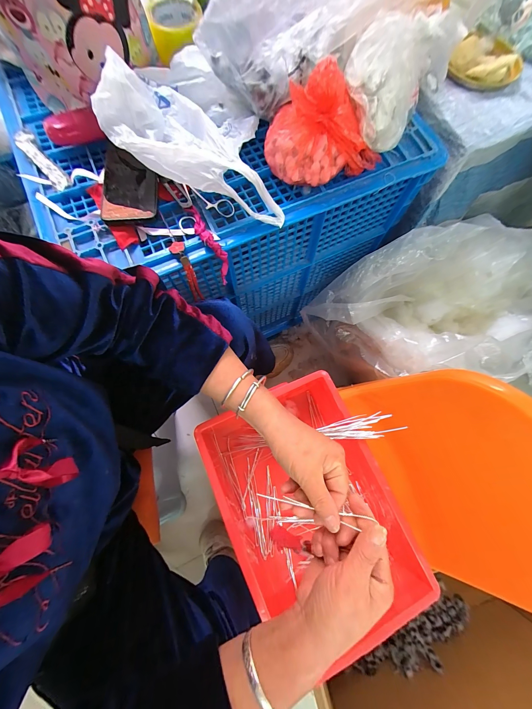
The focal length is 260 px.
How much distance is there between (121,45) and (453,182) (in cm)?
60.2

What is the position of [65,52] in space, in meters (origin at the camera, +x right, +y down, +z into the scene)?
(-0.287, -0.432, 0.370)

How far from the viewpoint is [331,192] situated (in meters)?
0.416

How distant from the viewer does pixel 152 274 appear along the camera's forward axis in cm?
32.8

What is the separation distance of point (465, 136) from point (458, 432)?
0.491 meters

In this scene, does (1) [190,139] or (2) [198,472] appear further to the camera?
(2) [198,472]

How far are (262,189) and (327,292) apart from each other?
26.6cm

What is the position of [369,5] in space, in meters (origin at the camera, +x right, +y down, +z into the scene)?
(0.126, -0.424, 0.314)

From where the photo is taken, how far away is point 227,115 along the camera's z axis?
0.438 m

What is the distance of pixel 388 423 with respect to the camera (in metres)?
0.409

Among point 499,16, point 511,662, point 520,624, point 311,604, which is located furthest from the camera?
point 520,624

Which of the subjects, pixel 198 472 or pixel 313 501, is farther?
pixel 198 472

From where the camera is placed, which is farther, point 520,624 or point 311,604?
point 520,624

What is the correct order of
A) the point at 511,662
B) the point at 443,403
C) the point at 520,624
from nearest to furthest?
the point at 443,403 → the point at 511,662 → the point at 520,624

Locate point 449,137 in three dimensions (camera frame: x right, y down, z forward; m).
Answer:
(0.327, -0.386, 0.461)

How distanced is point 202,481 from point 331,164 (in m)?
0.826

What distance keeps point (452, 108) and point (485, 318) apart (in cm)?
44.9

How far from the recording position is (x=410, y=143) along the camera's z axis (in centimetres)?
43.9

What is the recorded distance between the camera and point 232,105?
42.3 cm

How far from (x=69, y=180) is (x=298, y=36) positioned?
0.385 metres

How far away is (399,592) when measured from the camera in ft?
1.291

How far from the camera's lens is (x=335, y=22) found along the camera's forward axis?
13.27 inches

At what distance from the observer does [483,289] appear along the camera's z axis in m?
0.590
